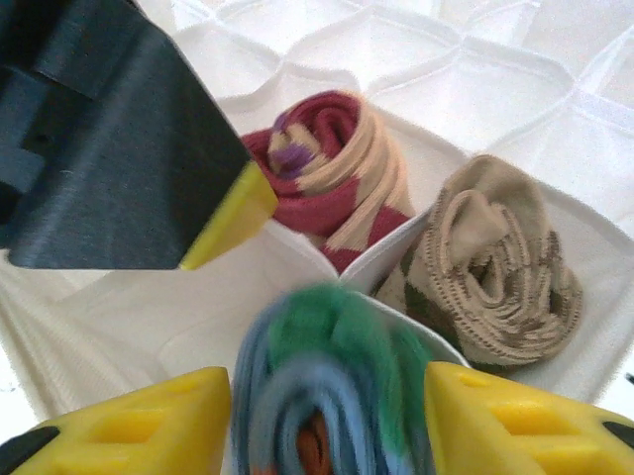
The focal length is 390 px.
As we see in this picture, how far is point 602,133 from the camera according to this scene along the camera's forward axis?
0.658 feet

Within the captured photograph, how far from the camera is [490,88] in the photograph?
20.8 centimetres

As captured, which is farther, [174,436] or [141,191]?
[141,191]

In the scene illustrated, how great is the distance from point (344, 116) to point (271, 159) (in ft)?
0.109

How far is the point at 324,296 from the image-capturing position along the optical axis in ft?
0.417

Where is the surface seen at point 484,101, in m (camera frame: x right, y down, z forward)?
(0.090, -0.075, 0.209)

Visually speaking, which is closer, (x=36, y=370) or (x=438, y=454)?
(x=438, y=454)

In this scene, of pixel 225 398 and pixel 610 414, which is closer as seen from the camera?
pixel 610 414

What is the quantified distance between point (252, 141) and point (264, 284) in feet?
0.216

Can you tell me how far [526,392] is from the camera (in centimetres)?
7.2

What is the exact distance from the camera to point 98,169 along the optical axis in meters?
0.080

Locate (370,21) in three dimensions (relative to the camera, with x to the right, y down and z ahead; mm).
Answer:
(34, -137, 240)

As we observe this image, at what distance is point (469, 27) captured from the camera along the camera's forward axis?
0.247 m

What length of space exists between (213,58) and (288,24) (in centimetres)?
5.6

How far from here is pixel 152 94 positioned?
78 mm

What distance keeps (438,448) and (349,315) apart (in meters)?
0.046

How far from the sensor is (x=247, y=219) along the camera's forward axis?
0.112 m
